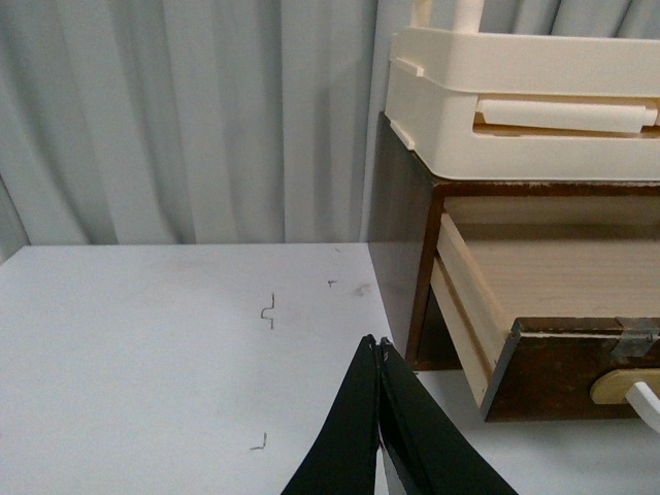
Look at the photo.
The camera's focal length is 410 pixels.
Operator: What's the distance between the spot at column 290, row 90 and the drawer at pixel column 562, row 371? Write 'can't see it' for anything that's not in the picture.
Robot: 460 mm
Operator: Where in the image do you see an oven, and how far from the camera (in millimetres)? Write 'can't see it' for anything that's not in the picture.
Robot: can't see it
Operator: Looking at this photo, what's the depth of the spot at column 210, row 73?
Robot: 526 mm
